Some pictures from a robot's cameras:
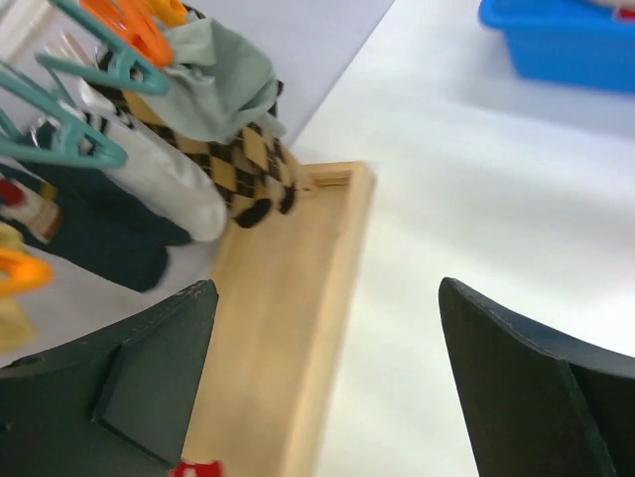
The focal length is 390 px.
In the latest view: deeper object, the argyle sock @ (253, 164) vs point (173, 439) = the argyle sock @ (253, 164)
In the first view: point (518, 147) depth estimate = 52.6cm
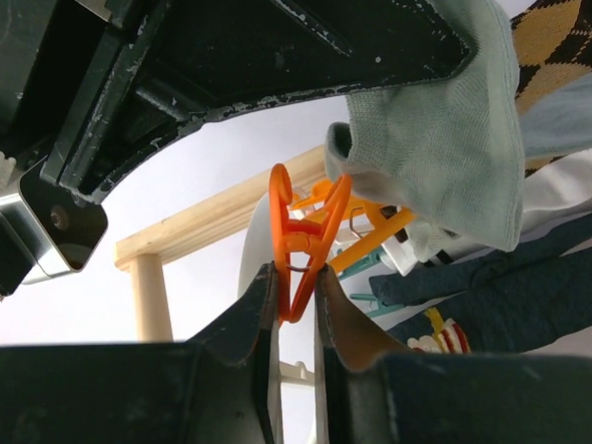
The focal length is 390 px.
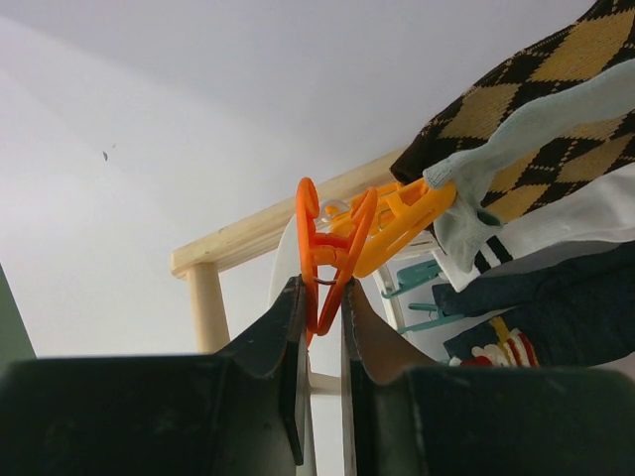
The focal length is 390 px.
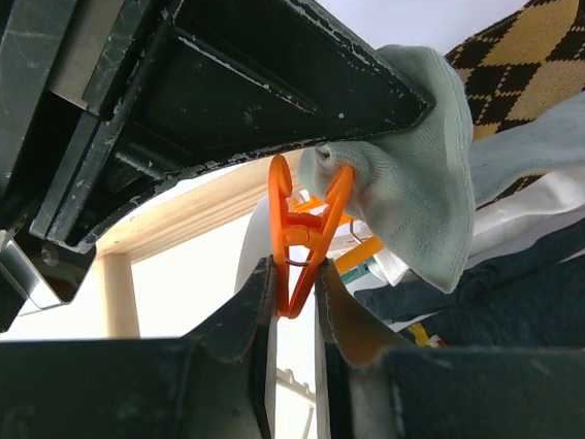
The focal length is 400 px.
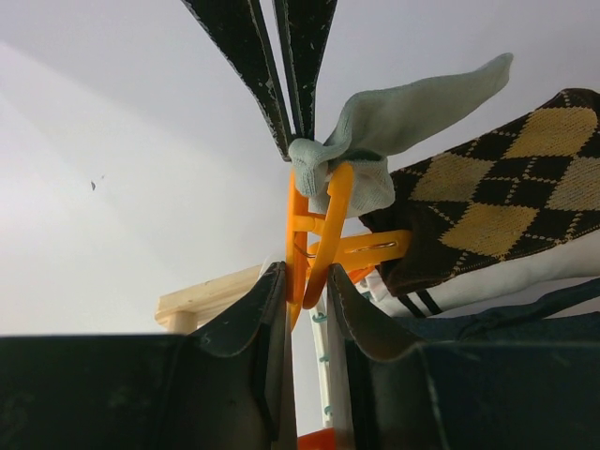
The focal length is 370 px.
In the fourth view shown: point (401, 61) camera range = 12.6cm
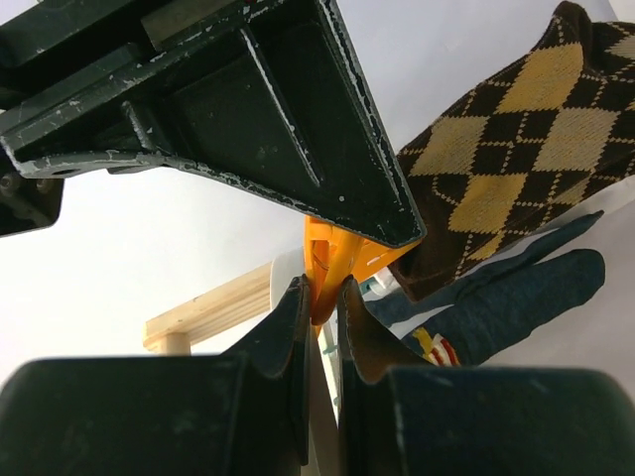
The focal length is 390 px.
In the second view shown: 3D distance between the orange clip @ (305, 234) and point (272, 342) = 4.7cm
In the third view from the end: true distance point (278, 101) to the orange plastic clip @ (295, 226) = 4.1cm
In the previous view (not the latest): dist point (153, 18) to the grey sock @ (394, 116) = 50.9cm
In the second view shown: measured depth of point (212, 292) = 47.5cm
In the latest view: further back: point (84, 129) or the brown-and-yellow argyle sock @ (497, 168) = the brown-and-yellow argyle sock @ (497, 168)
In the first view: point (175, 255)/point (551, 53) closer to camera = point (551, 53)
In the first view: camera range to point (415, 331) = 48.4cm
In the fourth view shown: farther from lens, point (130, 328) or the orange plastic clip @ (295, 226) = point (130, 328)
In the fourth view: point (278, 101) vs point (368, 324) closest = point (368, 324)
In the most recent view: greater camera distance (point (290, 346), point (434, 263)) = point (434, 263)
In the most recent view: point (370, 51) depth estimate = 45.8cm
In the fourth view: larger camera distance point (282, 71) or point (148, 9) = point (282, 71)
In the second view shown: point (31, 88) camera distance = 8.8cm
